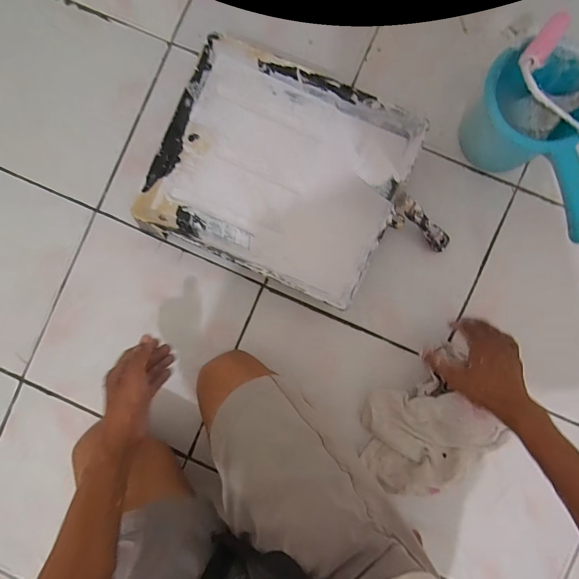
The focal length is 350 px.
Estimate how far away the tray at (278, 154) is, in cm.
51.7
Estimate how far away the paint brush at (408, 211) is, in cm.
50.4
